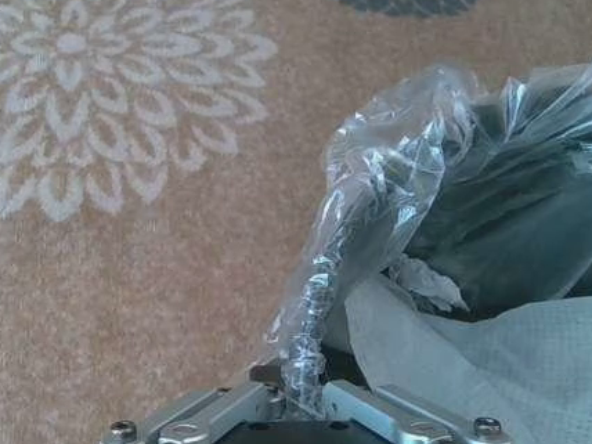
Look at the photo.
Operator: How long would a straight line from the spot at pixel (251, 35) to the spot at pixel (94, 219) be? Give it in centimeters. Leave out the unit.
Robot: 29.7
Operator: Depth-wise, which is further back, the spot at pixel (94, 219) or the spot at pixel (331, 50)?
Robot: spot at pixel (331, 50)
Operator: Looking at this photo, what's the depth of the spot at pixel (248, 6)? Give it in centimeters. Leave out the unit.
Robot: 67.4
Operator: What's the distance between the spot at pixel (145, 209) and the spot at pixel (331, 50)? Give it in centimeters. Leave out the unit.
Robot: 30.6
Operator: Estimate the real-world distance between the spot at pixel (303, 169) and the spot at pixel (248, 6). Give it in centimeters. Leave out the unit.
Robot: 23.9
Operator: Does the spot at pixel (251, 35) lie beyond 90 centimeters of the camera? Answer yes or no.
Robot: No
